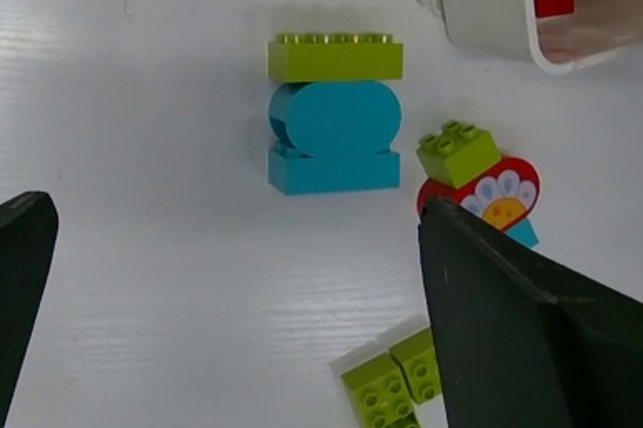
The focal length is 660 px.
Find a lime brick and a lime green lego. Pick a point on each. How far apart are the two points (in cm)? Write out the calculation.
Lime brick: at (413, 355), depth ≈ 38.4 cm
Lime green lego: at (299, 57), depth ≈ 32.2 cm
Difference in the image plane ≈ 18.2 cm
Depth difference = 38.4 - 32.2 = 6.2 cm
Straight-line distance = sqrt(difference in the image plane^2 + depth difference^2) = sqrt(18.2^2 + 6.2^2) = 19.2 cm
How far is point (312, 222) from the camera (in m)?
0.370
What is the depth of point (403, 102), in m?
0.374
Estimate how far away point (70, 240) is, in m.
0.338
